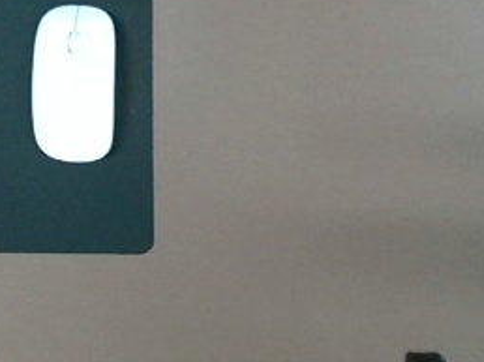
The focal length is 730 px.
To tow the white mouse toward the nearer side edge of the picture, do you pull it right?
No
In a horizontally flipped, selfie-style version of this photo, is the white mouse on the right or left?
Right
